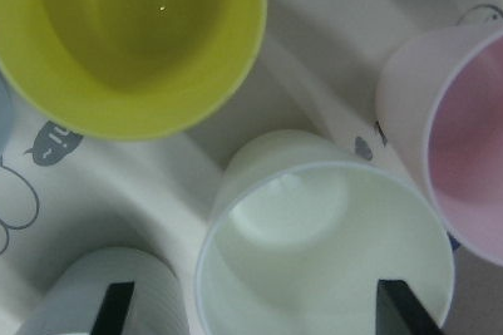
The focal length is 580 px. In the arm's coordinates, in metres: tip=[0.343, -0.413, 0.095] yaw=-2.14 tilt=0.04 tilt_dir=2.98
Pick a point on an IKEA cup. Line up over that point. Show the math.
IKEA cup: at (311, 223)
Spot straight below the gripper: (237, 202)
Gap right in the image ≈ 0.031 m
Gap up in the image ≈ -0.010 m
Image right, in the arm's axes = (cos(yaw), sin(yaw)) = (cos(-2.14), sin(-2.14)) = (-0.539, -0.842)
Image up, in the arm's axes = (-sin(yaw), cos(yaw)) = (0.842, -0.539)
Move = gap right × image right + gap up × image up = 0.031 × (-0.539, -0.842) + (-0.010) × (0.842, -0.539) = (-0.025, -0.021) m
New position = tip + move = (0.343, -0.413) + (-0.025, -0.021) = (0.318, -0.434) m
Distance to move = √((-0.025)² + (-0.021)²) = 0.033 m
Lined up to begin with (within 0.02 m)? 0.033 ≥ 0.02, so no
